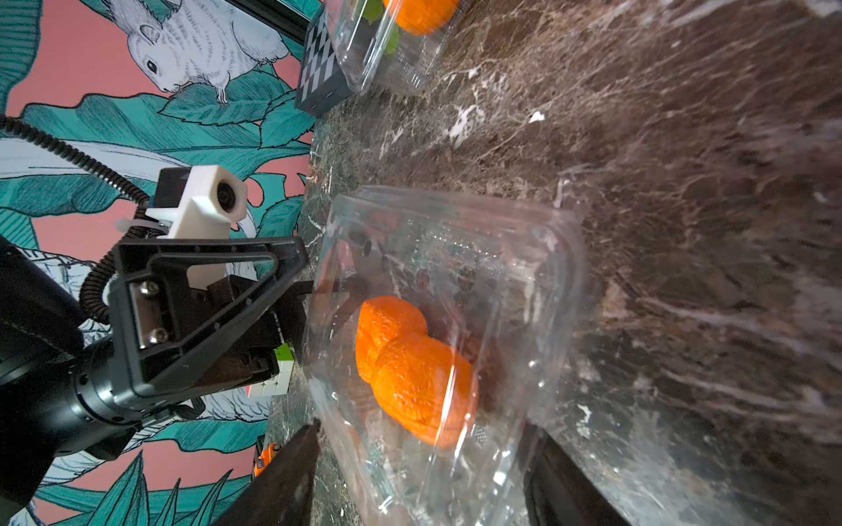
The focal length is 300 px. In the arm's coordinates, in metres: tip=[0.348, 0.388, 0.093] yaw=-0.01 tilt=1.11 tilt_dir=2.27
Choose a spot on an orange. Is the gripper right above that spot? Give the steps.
Orange: pixel (416, 366)
Going straight down, the gripper lands at: (548, 415)
Offset right in the picture ≈ -0.036 m
Offset up in the picture ≈ 0.020 m
Picture right, in the arm's axes = (cos(yaw), sin(yaw)) = (cos(-0.01), sin(-0.01)) = (1.000, -0.010)
Picture up, in the arm's axes = (-sin(yaw), cos(yaw)) = (0.010, 1.000)
Move = offset right · picture right + offset up · picture up = -0.036 · (1.000, -0.010) + 0.020 · (0.010, 1.000) = (-0.036, 0.020) m
New position = tip + move = (0.348, 0.388) + (-0.036, 0.020) = (0.312, 0.408) m
Length of the move = √((-0.036)² + 0.020²) = 0.041 m
Lined up (within 0.02 m)? 0.041 ≥ 0.02, so no
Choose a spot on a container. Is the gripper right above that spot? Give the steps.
Container: pixel (361, 37)
Going straight down, the gripper lands at: (548, 415)
Offset right in the picture ≈ -0.066 m
Offset up in the picture ≈ 0.227 m
Picture right, in the arm's axes = (cos(yaw), sin(yaw)) = (cos(-0.01), sin(-0.01)) = (1.000, -0.010)
Picture up, in the arm's axes = (-sin(yaw), cos(yaw)) = (0.010, 1.000)
Move = offset right · picture right + offset up · picture up = -0.066 · (1.000, -0.010) + 0.227 · (0.010, 1.000) = (-0.064, 0.228) m
New position = tip + move = (0.348, 0.388) + (-0.064, 0.228) = (0.284, 0.616) m
Length of the move = √((-0.064)² + 0.228²) = 0.237 m
Lined up (within 0.02 m)? 0.237 ≥ 0.02, so no
